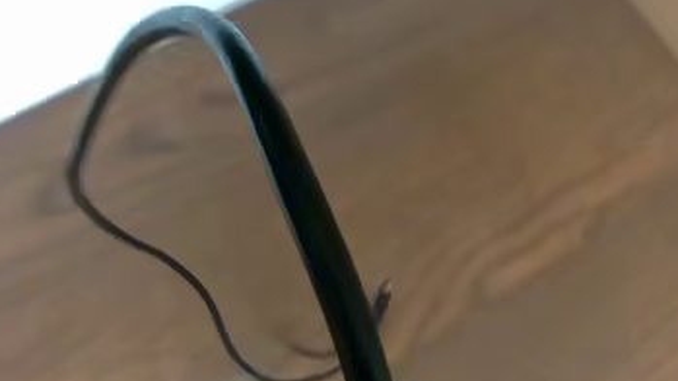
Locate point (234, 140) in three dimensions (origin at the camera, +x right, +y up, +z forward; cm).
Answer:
(-9.0, 4.2, 56.7)

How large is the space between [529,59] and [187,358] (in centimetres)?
39.9

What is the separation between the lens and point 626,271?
0.505 meters

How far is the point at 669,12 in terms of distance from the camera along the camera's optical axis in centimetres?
56.4

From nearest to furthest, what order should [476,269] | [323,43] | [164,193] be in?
[476,269] → [164,193] → [323,43]

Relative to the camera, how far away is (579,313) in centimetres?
49.5

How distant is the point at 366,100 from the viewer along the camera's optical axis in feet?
1.886

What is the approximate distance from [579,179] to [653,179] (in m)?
0.065

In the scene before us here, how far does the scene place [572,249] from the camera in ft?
1.689

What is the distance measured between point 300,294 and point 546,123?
0.265m

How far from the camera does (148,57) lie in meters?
0.600

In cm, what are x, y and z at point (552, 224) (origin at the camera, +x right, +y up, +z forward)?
(18.2, -2.9, 52.4)

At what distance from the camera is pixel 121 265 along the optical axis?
20.90 inches

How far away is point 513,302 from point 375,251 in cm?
12.1

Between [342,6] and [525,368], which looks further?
[342,6]

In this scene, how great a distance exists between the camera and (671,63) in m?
0.574

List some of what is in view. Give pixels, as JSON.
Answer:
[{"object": "black cord", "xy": [302, 189]}]

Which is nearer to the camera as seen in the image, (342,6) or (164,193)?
(164,193)
